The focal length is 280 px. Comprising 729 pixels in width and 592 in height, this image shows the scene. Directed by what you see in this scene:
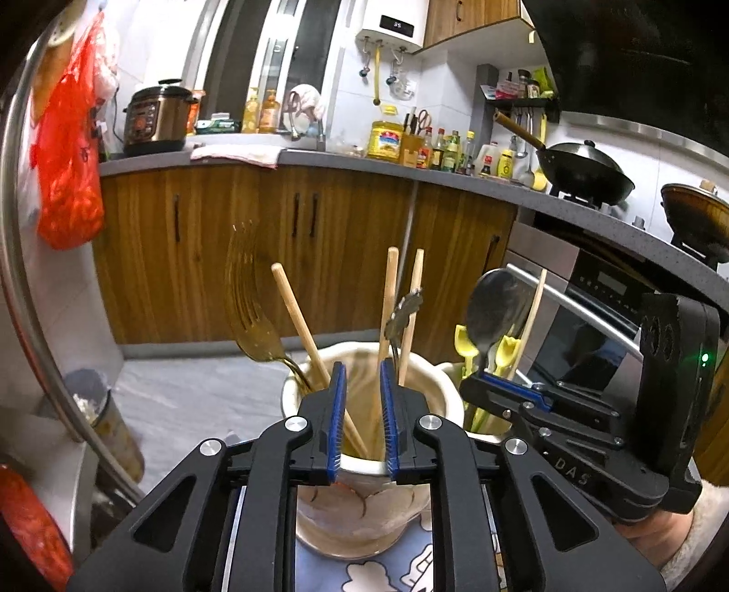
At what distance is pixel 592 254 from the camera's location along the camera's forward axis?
423 mm

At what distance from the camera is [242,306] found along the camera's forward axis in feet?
0.36

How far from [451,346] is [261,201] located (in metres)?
0.77

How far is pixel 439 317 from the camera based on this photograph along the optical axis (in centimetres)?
91.5

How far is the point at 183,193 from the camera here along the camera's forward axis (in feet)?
2.29

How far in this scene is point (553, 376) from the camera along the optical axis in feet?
1.71

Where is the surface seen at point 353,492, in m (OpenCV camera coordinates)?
(-0.005, 0.082, 0.100)

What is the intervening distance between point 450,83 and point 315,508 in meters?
1.64

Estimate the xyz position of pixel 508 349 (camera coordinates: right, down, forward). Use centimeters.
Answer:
(10.8, 3.6, 18.9)

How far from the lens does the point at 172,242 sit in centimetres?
75.0

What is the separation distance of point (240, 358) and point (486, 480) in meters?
1.15

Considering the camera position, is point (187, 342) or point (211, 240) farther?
point (187, 342)

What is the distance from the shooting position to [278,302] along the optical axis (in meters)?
1.01

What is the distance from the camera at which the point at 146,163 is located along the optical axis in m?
0.58

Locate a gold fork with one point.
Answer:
(248, 301)

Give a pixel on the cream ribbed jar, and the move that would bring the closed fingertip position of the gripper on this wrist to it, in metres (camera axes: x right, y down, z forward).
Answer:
[365, 492], offset (0.000, 0.046, -0.031)

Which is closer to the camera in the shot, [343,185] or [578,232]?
[578,232]

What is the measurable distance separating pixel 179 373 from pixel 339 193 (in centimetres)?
90.7

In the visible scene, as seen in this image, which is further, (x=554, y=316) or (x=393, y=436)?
(x=554, y=316)
